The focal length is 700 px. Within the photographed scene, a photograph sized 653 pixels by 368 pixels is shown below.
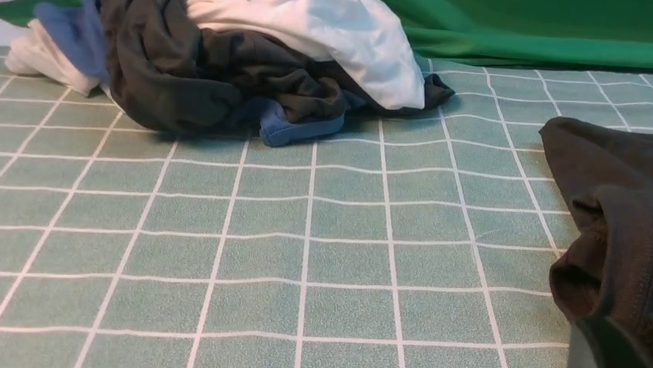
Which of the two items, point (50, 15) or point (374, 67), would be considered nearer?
point (374, 67)

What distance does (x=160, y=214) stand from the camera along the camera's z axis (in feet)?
1.355

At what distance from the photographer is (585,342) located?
106 mm

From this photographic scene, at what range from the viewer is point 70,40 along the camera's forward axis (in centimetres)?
54.6

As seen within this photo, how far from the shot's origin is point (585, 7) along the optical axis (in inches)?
24.53

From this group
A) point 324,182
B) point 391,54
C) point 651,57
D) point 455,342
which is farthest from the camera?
point 651,57

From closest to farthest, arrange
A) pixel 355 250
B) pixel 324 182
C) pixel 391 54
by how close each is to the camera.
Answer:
pixel 355 250
pixel 324 182
pixel 391 54

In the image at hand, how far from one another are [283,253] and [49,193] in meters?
0.151

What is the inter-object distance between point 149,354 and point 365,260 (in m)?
0.124

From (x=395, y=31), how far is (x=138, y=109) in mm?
199

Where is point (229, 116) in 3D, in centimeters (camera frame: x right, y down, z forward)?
(-6.7, -4.6, 48.7)

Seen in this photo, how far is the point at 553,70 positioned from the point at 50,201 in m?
0.430

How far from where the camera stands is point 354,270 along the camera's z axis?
0.375m

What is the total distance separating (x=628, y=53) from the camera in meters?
0.625

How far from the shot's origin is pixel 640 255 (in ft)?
1.016

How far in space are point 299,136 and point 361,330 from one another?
0.187m

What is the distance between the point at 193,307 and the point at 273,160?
15.0 centimetres

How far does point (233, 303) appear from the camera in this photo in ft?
1.147

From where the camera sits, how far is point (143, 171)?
1.484 feet

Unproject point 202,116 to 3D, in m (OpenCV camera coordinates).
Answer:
(-0.081, -0.045, 0.466)

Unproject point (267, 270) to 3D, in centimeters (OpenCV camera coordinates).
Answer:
(-3.1, 4.6, 37.0)

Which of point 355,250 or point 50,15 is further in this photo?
point 50,15

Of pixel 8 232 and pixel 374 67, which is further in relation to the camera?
pixel 374 67
